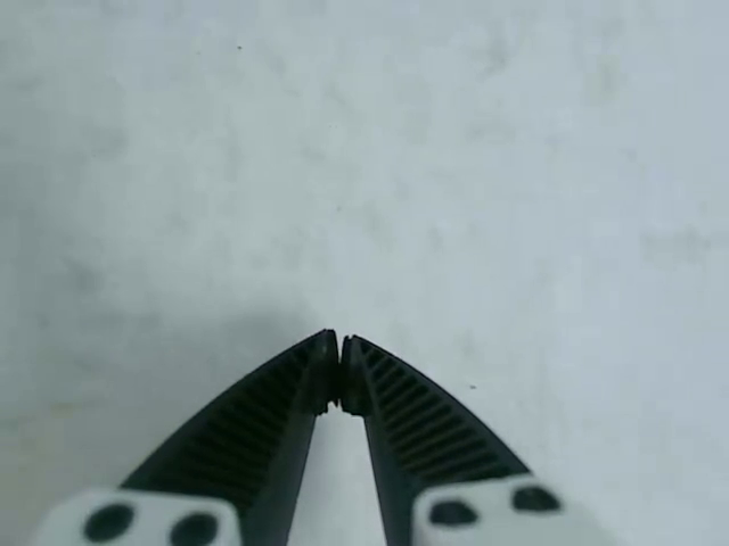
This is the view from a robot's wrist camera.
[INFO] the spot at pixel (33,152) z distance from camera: 15.0 centimeters
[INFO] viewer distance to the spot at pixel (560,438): 15.5 centimeters
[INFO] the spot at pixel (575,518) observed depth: 7.6 centimeters
